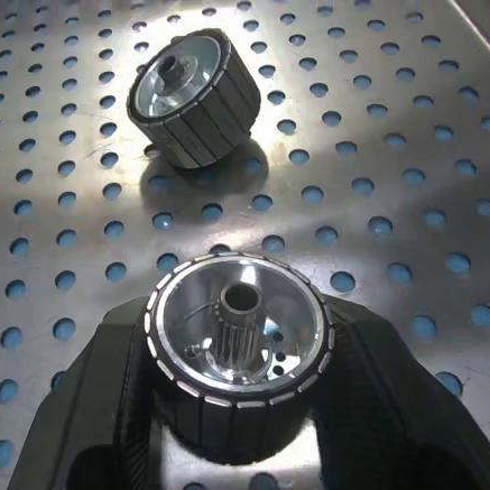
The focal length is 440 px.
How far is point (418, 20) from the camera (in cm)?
15.7
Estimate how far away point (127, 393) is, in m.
0.070
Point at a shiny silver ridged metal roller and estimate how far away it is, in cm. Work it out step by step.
Position in the image: (195, 98)
Endpoints: (151, 140), (241, 61)
Size in pixels = √((241 - 151)² + (140 - 61)²) = 120 px
Actual size ≈ 3.4 cm
Depth = focal length × actual size / size in pixels = 440 × 3.4 / 120 = 12.5 cm
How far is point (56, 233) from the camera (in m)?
0.134
